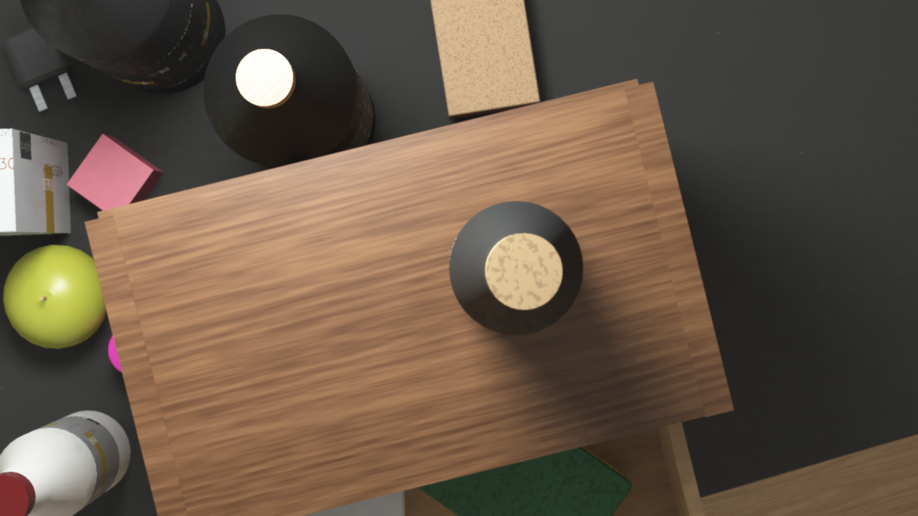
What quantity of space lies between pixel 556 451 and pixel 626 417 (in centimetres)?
4.1

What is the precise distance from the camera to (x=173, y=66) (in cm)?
111.4

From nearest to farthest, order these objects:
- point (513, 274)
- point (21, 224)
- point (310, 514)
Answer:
point (513, 274), point (310, 514), point (21, 224)

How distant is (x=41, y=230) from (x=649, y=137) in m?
0.443

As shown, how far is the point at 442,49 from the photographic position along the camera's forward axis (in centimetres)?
119.5

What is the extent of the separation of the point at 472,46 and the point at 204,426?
0.396 metres

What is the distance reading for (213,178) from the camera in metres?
1.227

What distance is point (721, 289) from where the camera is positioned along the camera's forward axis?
1.228 meters

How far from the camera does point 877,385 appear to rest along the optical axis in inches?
48.36

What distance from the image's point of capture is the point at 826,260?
48.32 inches

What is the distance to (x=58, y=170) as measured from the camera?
119.5 centimetres

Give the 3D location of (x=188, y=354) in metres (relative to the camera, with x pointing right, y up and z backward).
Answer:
(-0.142, -0.051, -0.910)

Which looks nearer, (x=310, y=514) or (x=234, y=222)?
(x=234, y=222)

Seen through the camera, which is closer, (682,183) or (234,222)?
(234,222)

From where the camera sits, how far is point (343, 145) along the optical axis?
1.049m

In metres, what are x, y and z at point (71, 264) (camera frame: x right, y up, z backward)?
(-0.263, -0.004, -1.172)
